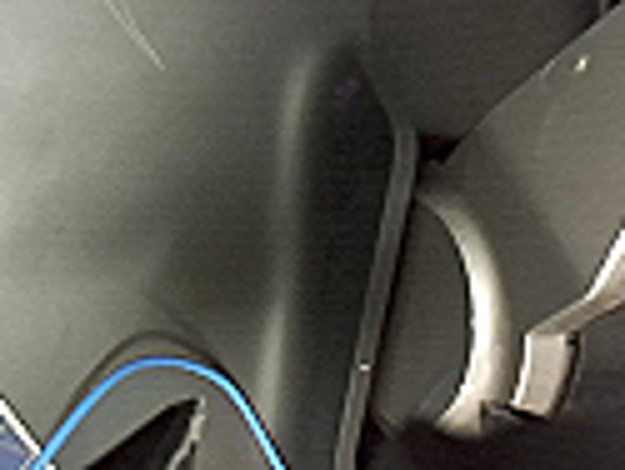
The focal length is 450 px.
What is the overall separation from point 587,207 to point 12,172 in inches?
7.69

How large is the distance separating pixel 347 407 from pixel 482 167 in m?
0.114

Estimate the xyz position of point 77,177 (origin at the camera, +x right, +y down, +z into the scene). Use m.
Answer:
(-0.093, -0.023, 0.169)

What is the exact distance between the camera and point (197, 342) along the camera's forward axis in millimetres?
197

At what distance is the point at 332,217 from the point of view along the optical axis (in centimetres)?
19.6

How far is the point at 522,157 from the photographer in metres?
0.158

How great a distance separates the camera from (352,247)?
19.0 cm

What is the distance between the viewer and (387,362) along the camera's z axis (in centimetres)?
19.9

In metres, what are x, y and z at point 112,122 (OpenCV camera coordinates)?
(-0.080, -0.045, 0.172)

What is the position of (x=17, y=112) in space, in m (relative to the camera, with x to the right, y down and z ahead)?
(-0.111, -0.046, 0.158)

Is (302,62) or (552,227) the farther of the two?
(302,62)

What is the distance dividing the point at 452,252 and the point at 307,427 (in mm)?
109

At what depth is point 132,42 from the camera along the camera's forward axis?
17.3 cm

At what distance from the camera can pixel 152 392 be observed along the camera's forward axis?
0.191 metres

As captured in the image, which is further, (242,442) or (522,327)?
(242,442)

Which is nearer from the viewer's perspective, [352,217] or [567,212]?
[567,212]

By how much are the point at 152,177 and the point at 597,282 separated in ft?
0.521

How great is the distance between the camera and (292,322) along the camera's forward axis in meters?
0.207

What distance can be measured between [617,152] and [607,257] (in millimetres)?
30

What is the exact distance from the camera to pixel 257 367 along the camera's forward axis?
0.684 feet

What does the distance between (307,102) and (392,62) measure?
0.077 metres
